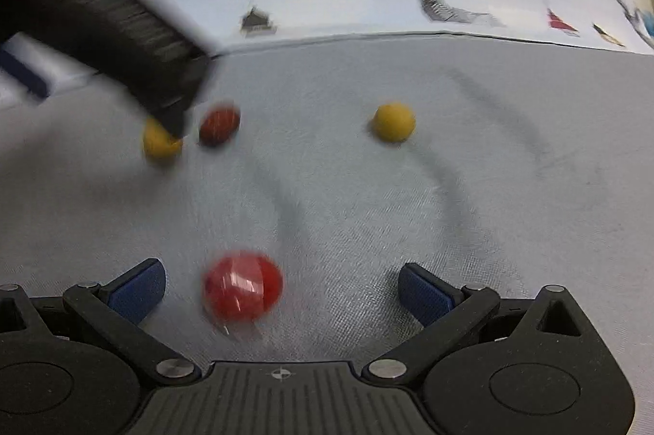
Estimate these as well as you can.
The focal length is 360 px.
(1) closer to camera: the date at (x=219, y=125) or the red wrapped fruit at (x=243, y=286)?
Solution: the red wrapped fruit
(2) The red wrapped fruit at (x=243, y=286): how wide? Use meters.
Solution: approx. 0.033 meters
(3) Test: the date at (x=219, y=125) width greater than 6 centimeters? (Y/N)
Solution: N
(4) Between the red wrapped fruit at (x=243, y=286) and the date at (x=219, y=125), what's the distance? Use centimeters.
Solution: approx. 11.8 centimeters
